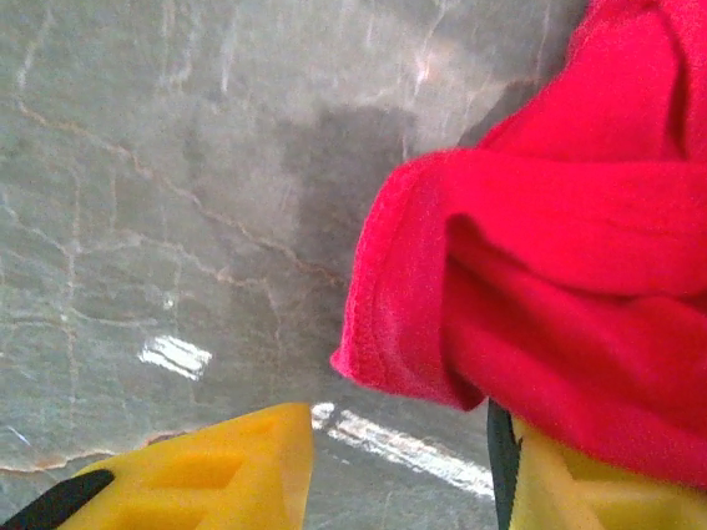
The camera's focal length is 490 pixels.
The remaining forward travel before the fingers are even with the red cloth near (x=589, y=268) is 1 centimetre.
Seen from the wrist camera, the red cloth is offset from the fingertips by 4 centimetres to the right.
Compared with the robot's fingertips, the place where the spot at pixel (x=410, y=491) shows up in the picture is lower.
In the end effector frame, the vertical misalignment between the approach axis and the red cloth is 3 centimetres up.
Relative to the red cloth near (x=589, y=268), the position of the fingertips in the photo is lower.
